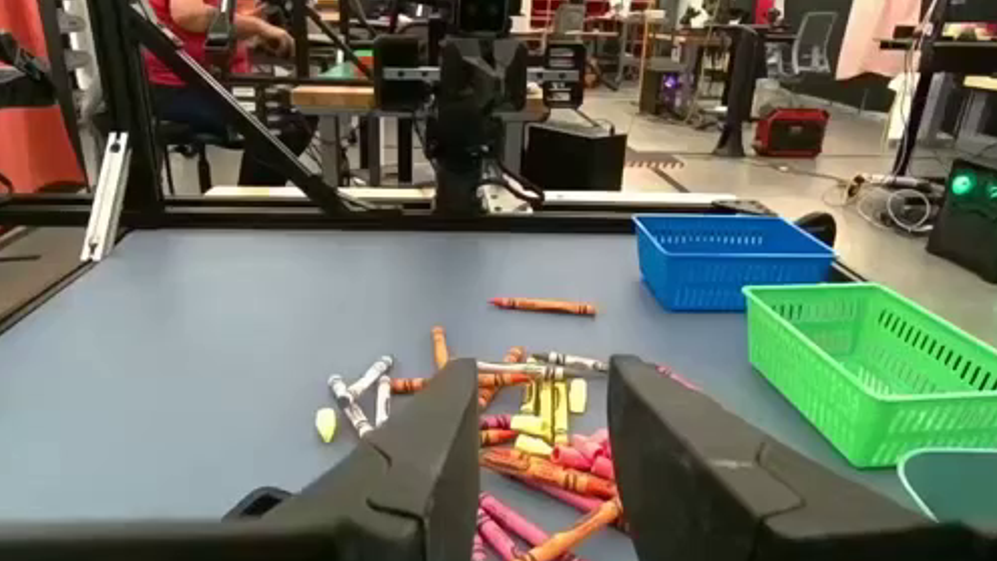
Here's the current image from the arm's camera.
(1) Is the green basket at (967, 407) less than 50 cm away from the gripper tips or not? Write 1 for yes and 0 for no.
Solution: 1
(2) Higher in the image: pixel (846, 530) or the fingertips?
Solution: the fingertips
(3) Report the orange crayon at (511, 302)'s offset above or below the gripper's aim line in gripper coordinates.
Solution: 14.9 cm down
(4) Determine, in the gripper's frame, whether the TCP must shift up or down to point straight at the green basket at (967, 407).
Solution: down
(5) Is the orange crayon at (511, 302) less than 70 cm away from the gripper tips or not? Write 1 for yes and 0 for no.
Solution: 1
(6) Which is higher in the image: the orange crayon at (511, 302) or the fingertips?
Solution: the orange crayon at (511, 302)
